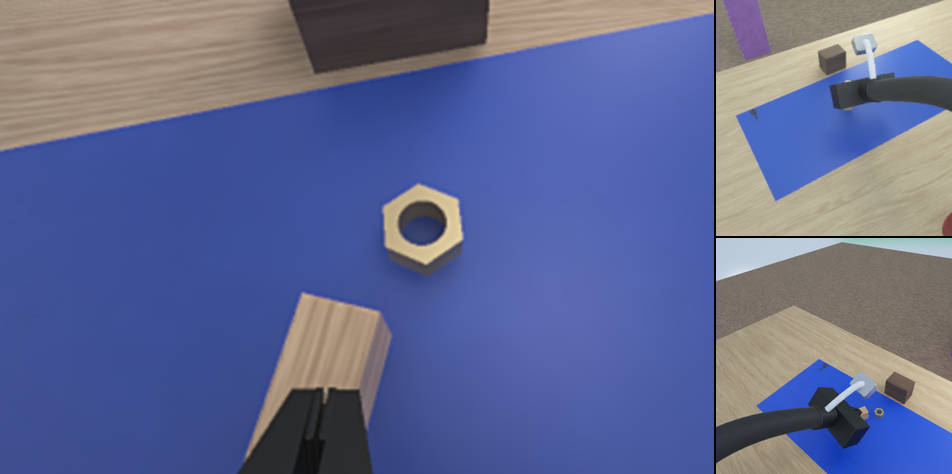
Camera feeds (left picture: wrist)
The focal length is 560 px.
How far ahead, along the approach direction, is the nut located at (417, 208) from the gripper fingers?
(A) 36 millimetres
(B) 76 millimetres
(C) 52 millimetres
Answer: (B)
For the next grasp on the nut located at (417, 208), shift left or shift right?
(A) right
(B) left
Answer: (A)
